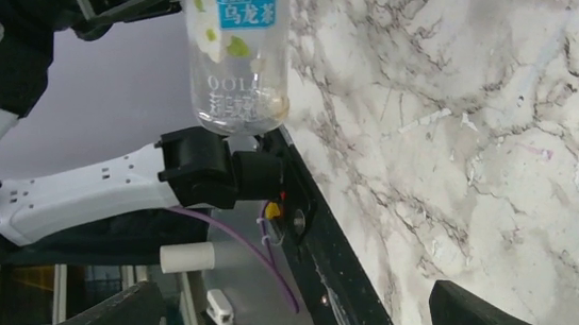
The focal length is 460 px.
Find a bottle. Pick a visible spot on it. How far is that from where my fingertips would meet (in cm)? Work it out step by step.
Where the fingertips would meet: pixel (292, 287), depth: about 14.9 cm
Bottle: pixel (233, 1), depth: about 24.3 cm
Ahead = object depth - fingertip depth = 24.3 - 14.9 = 9.4 cm
Right of the fingertips: about -3.6 cm
Down from the fingertips: about -14.0 cm
Distance = sqrt(ahead^2 + right^2 + down^2) = sqrt(9.4^2 + (-3.6)^2 + (-14.0)^2) = 17.2 cm
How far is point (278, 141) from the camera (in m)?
0.607
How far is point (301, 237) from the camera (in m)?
0.551
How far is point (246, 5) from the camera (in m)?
0.246
